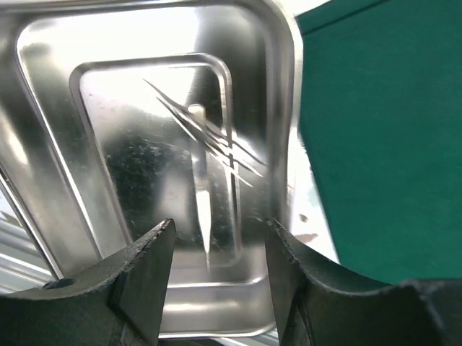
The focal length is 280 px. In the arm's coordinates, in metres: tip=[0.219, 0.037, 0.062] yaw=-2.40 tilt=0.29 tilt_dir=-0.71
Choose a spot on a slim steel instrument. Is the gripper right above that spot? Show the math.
Slim steel instrument: pixel (201, 194)
Spot straight below the gripper: (225, 169)
Error right in the image ≈ -0.017 m
Error up in the image ≈ -0.022 m
Image right, in the arm's axes = (cos(yaw), sin(yaw)) = (cos(-2.40), sin(-2.40)) = (-0.737, -0.675)
Image up, in the arm's axes = (-sin(yaw), cos(yaw)) = (0.675, -0.737)
Move = error right · image right + error up · image up = -0.017 · (-0.737, -0.675) + (-0.022) · (0.675, -0.737) = (-0.002, 0.028) m
Target = tip + move = (0.219, 0.037) + (-0.002, 0.028) = (0.217, 0.065) m
Length of the move = √((-0.002)² + 0.028²) = 0.028 m
Lined up (within 0.02 m)? 0.028 ≥ 0.02, so no
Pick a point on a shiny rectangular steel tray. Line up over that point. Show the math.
Shiny rectangular steel tray: pixel (43, 107)
Spot straight below the gripper: (225, 169)
Error right in the image ≈ -0.112 m
Error up in the image ≈ 0.043 m
Image right, in the arm's axes = (cos(yaw), sin(yaw)) = (cos(-2.40), sin(-2.40)) = (-0.737, -0.675)
Image up, in the arm's axes = (-sin(yaw), cos(yaw)) = (0.675, -0.737)
Move = error right · image right + error up · image up = -0.112 · (-0.737, -0.675) + 0.043 · (0.675, -0.737) = (0.112, 0.044) m
Target = tip + move = (0.219, 0.037) + (0.112, 0.044) = (0.331, 0.081) m
Length of the move = √(0.112² + 0.044²) = 0.120 m
Lined up already (within 0.02 m)? 0.120 ≥ 0.02, so no
